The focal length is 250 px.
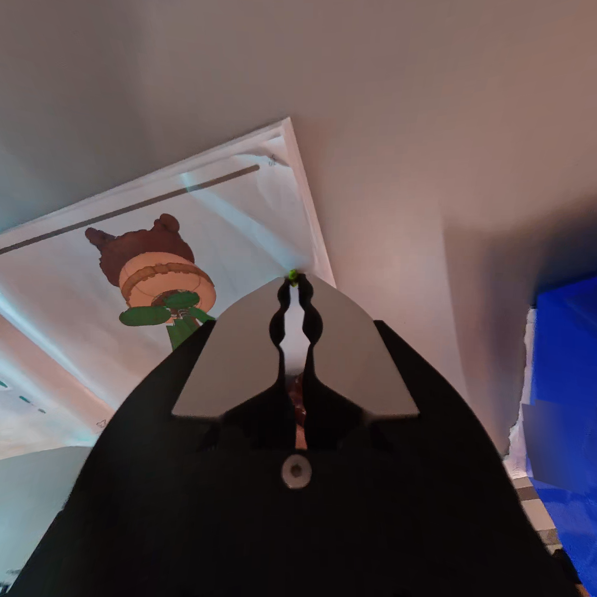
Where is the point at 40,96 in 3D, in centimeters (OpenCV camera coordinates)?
(-10.1, -7.9, 9.8)

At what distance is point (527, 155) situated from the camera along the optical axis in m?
0.111

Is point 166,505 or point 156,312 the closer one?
point 166,505

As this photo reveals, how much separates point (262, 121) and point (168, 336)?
0.137 metres

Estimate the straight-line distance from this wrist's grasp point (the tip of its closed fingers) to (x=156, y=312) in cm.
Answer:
9.0

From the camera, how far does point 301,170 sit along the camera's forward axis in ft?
0.372

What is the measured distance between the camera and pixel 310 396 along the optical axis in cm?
7.2

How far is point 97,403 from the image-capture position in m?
0.202

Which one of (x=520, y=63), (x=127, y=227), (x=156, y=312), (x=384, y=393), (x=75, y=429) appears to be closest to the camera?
(x=384, y=393)

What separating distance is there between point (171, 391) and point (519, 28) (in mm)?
168

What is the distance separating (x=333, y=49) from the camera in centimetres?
9.2

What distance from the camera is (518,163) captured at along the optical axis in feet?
0.371

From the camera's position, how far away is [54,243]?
130mm

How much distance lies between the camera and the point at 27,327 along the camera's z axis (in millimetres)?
159

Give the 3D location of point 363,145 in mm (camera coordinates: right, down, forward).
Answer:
(28, -67, 109)

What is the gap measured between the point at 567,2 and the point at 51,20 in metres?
0.179

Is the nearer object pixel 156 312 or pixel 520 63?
pixel 520 63

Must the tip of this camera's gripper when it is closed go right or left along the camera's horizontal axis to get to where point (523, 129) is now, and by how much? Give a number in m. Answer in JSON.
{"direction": "right", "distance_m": 0.097}

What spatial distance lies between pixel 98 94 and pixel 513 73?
0.161m

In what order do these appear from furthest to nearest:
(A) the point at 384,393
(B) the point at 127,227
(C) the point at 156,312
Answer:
1. (C) the point at 156,312
2. (B) the point at 127,227
3. (A) the point at 384,393

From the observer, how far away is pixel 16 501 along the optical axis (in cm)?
31.0

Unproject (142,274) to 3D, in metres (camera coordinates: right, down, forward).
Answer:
(-0.088, -0.013, 0.141)

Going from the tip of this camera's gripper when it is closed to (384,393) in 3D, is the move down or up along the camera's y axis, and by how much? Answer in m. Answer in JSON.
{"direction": "down", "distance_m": 0.036}

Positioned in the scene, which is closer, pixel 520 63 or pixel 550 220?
pixel 520 63

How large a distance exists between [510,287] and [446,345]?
0.053 meters

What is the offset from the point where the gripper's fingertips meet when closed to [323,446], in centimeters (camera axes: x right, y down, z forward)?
(1.9, 11.5, 3.3)

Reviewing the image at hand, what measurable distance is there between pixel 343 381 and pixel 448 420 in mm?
27
